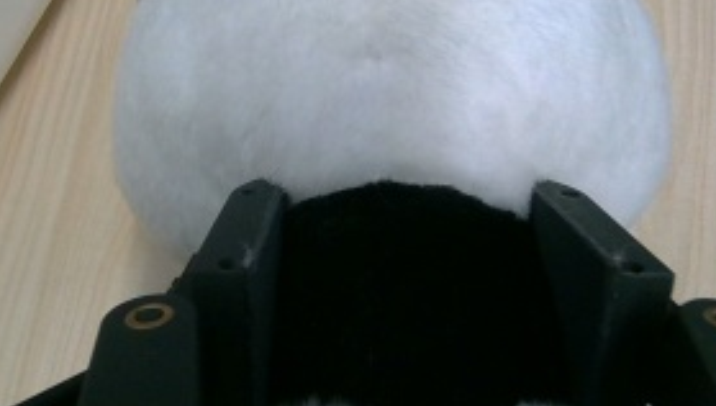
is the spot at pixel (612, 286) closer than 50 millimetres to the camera No.
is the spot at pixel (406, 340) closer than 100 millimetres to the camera Yes.
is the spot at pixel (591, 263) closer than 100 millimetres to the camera Yes.
